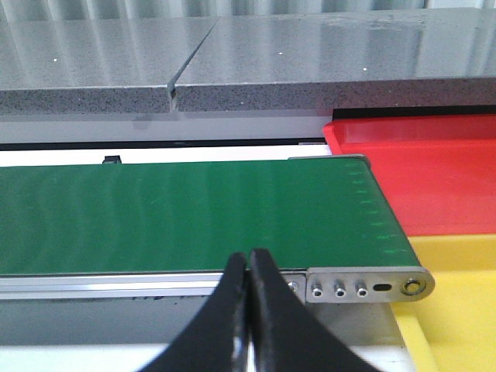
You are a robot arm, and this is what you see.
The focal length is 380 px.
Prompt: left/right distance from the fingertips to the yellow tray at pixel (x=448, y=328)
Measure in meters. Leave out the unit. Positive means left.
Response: -0.147

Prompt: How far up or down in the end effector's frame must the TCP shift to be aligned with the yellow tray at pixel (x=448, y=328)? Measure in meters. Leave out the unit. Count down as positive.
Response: 0.135

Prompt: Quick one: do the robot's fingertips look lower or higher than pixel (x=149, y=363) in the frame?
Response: higher

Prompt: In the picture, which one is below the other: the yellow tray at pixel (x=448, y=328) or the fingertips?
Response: the yellow tray at pixel (x=448, y=328)

